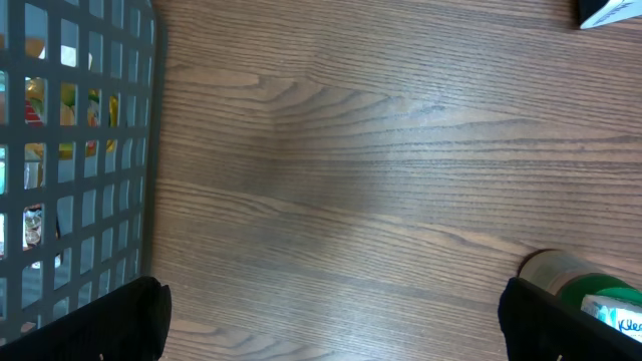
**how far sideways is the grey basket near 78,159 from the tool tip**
left 6.4 inches

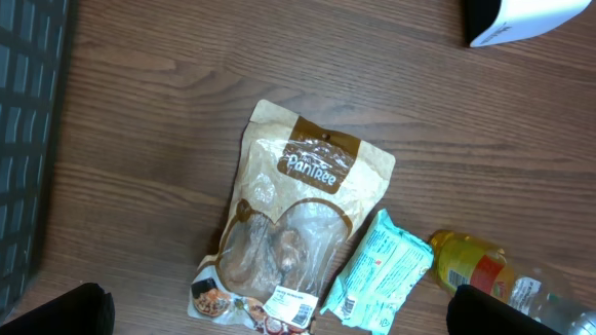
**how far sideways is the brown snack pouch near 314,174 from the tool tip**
right 1.8 inches

